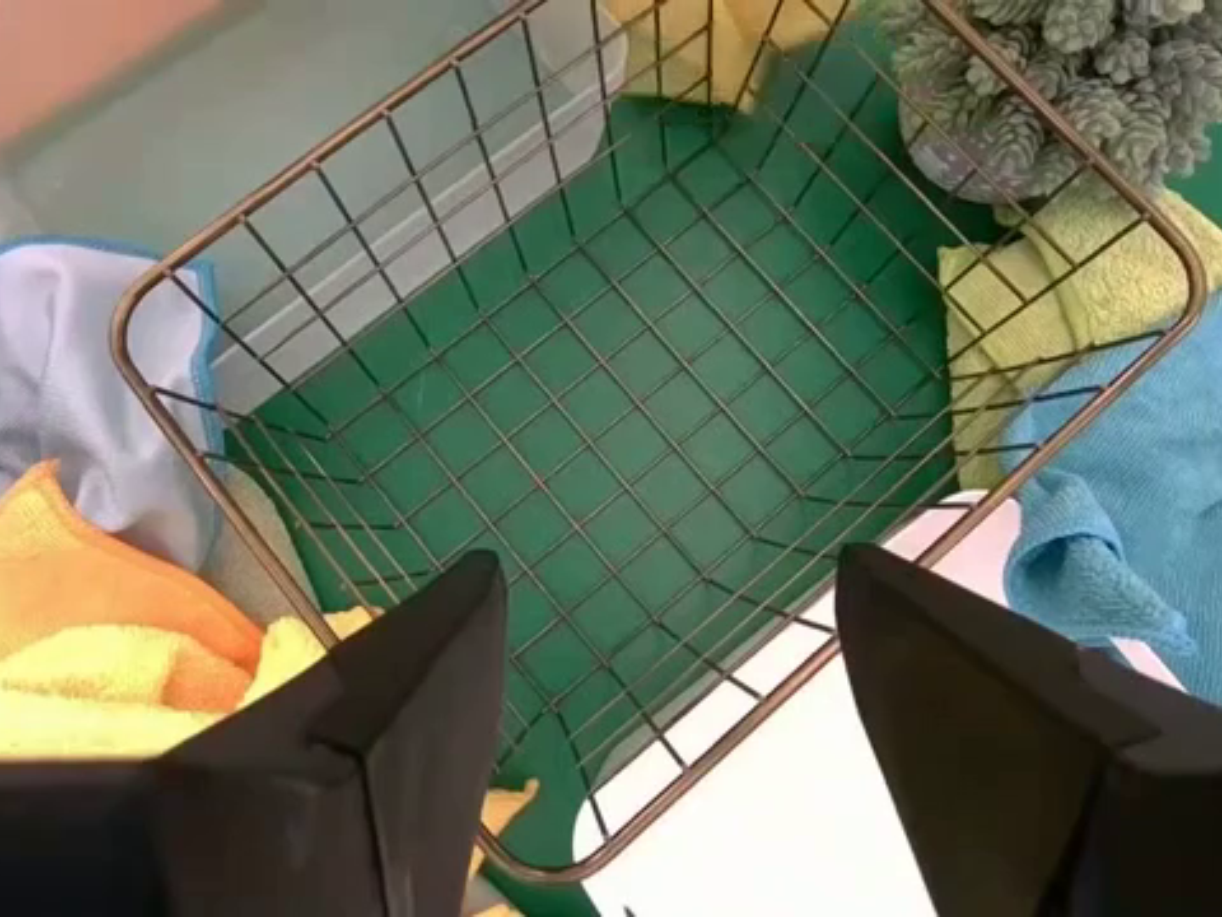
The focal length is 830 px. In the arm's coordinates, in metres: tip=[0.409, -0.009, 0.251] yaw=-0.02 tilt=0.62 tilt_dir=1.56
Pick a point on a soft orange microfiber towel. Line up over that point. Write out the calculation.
Soft orange microfiber towel: pixel (21, 574)
Going straight down, the gripper lands at: (612, 657)
Offset right in the image ≈ -0.215 m
Offset up in the image ≈ 0.025 m
Image right, in the arm's axes = (cos(yaw), sin(yaw)) = (cos(-0.02), sin(-0.02)) = (1.000, -0.020)
Image up, in the arm's axes = (-sin(yaw), cos(yaw)) = (0.020, 1.000)
Move = offset right × image right + offset up × image up = -0.215 × (1.000, -0.020) + 0.025 × (0.020, 1.000) = (-0.214, 0.029) m
Target = tip + move = (0.409, -0.009) + (-0.214, 0.029) = (0.195, 0.020) m
Length of the move = √((-0.214)² + 0.029²) = 0.216 m
Already lined up (within 0.02 m)? 0.216 ≥ 0.02, so no
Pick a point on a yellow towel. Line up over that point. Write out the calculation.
Yellow towel: pixel (1118, 296)
Going straight down, the gripper lands at: (612, 657)
Offset right in the image ≈ 0.212 m
Offset up in the image ≈ 0.146 m
Image right, in the arm's axes = (cos(yaw), sin(yaw)) = (cos(-0.02), sin(-0.02)) = (1.000, -0.020)
Image up, in the arm's axes = (-sin(yaw), cos(yaw)) = (0.020, 1.000)
Move = offset right × image right + offset up × image up = 0.212 × (1.000, -0.020) + 0.146 × (0.020, 1.000) = (0.215, 0.142) m
Target = tip + move = (0.409, -0.009) + (0.215, 0.142) = (0.624, 0.133) m
Length of the move = √(0.215² + 0.142²) = 0.258 m
Already lined up (within 0.02 m)? 0.258 ≥ 0.02, so no
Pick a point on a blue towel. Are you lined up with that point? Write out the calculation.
Blue towel: pixel (1197, 510)
Going straight down, the gripper lands at: (612, 657)
Offset right in the image ≈ 0.234 m
Offset up in the image ≈ 0.057 m
Image right, in the arm's axes = (cos(yaw), sin(yaw)) = (cos(-0.02), sin(-0.02)) = (1.000, -0.020)
Image up, in the arm's axes = (-sin(yaw), cos(yaw)) = (0.020, 1.000)
Move = offset right × image right + offset up × image up = 0.234 × (1.000, -0.020) + 0.057 × (0.020, 1.000) = (0.235, 0.052) m
Target = tip + move = (0.409, -0.009) + (0.235, 0.052) = (0.644, 0.043) m
Length of the move = √(0.235² + 0.052²) = 0.241 m
Lined up (within 0.02 m)? 0.241 ≥ 0.02, so no
